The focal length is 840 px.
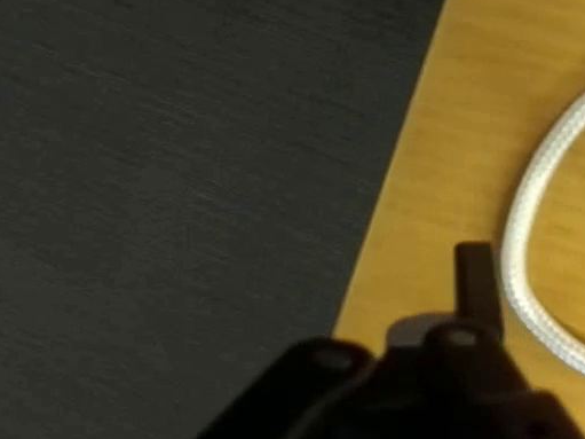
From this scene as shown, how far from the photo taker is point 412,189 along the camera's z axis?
8.62 inches

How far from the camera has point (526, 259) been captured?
0.698ft

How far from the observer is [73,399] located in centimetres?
158.1

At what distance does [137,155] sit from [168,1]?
24.9cm

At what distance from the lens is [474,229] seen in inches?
8.49

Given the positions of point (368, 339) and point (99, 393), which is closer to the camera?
point (368, 339)

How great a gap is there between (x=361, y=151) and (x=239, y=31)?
253mm

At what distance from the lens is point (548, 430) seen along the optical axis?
0.094 m

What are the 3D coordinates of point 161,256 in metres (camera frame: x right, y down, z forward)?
(-0.205, 0.058, 1.424)

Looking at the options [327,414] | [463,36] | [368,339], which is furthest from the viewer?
[368,339]

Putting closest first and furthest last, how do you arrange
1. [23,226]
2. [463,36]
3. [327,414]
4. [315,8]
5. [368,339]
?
[327,414] < [463,36] < [368,339] < [315,8] < [23,226]

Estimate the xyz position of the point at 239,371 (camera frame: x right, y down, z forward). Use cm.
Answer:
(-8.1, 25.0, 143.1)

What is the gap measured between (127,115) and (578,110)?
4.040 feet

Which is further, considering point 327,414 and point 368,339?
point 368,339

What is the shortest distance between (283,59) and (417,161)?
1.053 m

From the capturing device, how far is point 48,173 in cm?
146.4

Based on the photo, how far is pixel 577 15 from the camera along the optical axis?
0.627 feet

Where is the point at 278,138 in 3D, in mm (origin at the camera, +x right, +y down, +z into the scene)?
(-18, -123, 1284)

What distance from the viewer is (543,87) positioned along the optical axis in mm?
199

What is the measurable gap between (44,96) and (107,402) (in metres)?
0.536

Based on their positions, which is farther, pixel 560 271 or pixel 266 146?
pixel 266 146

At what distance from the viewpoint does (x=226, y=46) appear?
1278mm

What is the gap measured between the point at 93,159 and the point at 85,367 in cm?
37.4
